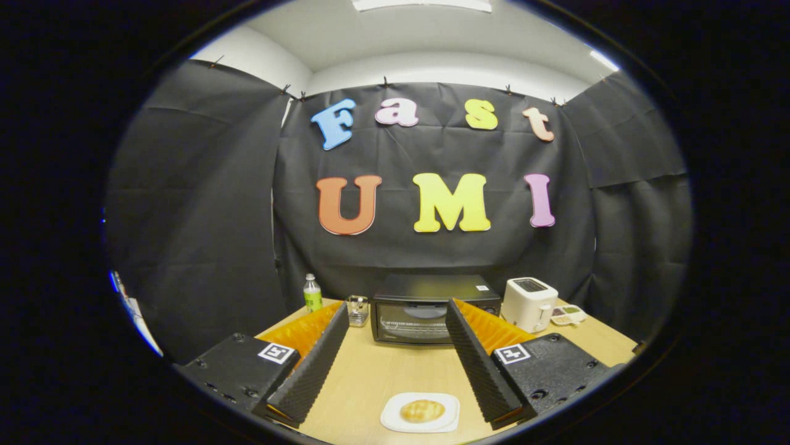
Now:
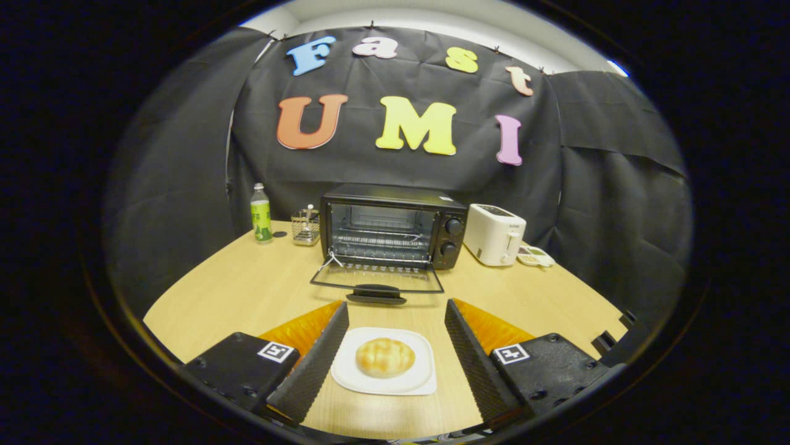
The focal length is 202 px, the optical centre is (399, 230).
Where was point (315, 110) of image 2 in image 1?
[352, 193]
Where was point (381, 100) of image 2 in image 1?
[414, 179]
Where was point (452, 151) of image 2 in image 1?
[487, 225]
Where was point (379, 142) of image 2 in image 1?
[417, 226]
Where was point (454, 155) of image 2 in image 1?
[489, 229]
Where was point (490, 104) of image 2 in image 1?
[517, 163]
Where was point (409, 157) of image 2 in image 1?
[447, 237]
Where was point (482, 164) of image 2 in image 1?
[517, 232]
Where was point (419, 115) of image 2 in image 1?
[452, 192]
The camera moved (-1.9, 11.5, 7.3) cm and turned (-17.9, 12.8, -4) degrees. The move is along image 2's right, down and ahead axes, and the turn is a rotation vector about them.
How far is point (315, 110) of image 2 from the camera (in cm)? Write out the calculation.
In image 1: (352, 193)
Lens distortion: too large to triangulate
Depth by eye ≈ 67.2 cm
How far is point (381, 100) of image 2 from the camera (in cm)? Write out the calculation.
In image 1: (414, 179)
Lens distortion: too large to triangulate
Depth by eye ≈ 71.2 cm
